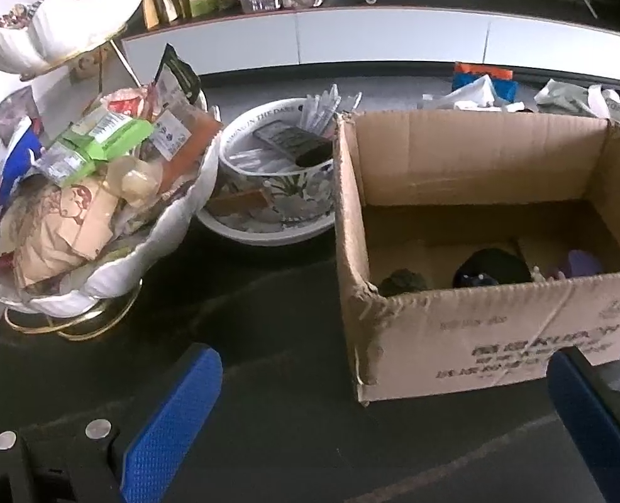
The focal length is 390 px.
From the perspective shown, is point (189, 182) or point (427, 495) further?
point (189, 182)

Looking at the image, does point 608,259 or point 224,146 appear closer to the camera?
point 608,259

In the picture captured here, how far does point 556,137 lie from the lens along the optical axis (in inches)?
9.41

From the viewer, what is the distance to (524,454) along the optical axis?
0.736ft

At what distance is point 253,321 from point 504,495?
9.68 inches

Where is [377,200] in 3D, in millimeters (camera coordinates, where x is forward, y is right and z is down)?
(285, 50, -38)

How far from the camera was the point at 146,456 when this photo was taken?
0.071 meters

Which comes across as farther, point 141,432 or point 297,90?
point 297,90

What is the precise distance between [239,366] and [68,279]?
0.153 metres

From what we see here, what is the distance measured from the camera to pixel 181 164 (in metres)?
0.296

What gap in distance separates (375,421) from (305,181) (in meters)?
0.213

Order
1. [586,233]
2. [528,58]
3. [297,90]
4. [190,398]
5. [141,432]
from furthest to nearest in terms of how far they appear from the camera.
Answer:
[297,90] > [528,58] > [586,233] > [190,398] > [141,432]

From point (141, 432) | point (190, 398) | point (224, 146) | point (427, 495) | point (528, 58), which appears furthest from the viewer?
point (528, 58)

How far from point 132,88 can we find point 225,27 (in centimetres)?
96.7

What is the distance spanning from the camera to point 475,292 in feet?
0.500

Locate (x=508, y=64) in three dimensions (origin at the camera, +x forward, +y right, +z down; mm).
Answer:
(1132, 682, -671)

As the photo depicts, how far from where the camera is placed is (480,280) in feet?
0.854

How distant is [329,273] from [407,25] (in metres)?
1.086

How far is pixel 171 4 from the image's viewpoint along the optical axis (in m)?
1.137

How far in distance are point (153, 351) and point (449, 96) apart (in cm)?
37.2

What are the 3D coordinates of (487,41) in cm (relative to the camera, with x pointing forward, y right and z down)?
(107.9, 57.6, -72.4)

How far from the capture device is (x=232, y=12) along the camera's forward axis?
1.133 metres

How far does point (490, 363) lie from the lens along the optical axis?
0.705ft
